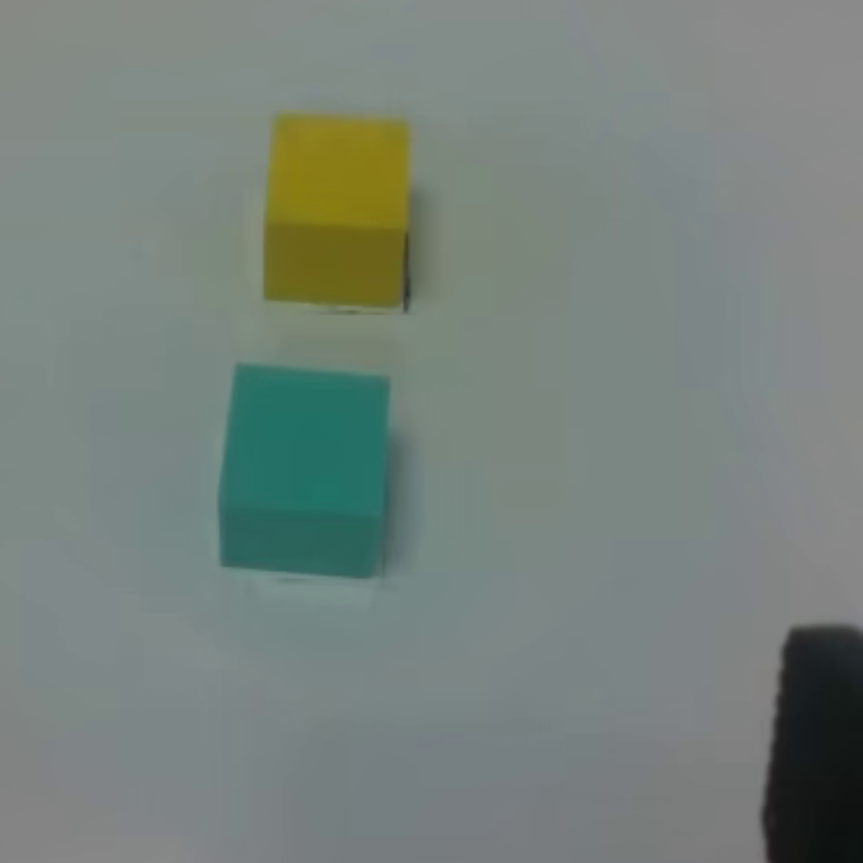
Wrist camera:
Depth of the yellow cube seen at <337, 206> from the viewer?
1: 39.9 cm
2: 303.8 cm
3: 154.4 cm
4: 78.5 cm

1

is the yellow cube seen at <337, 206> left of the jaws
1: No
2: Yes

1

